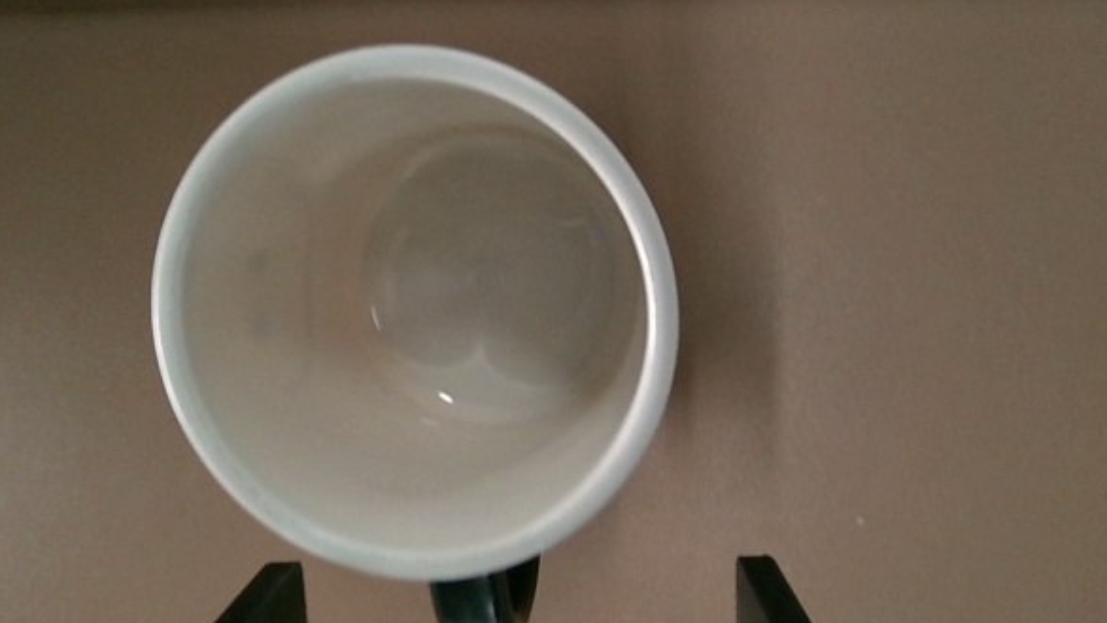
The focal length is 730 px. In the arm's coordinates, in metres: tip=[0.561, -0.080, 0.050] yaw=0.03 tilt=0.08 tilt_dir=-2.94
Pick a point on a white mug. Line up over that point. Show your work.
White mug: at (416, 312)
Spot straight below the gripper: (523, 569)
Gap right in the image ≈ -0.038 m
Gap up in the image ≈ 0.050 m
Image right, in the arm's axes = (cos(yaw), sin(yaw)) = (cos(0.03), sin(0.03)) = (1.000, 0.030)
Image up, in the arm's axes = (-sin(yaw), cos(yaw)) = (-0.030, 1.000)
Move = gap right × image right + gap up × image up = -0.038 × (1.000, 0.030) + 0.050 × (-0.030, 1.000) = (-0.040, 0.049) m
Goal = tip + move = (0.561, -0.080) + (-0.040, 0.049) = (0.521, -0.031) m
Distance to move = √((-0.040)² + 0.049²) = 0.063 m
Already lined up (within 0.02 m)? 0.063 ≥ 0.02, so no
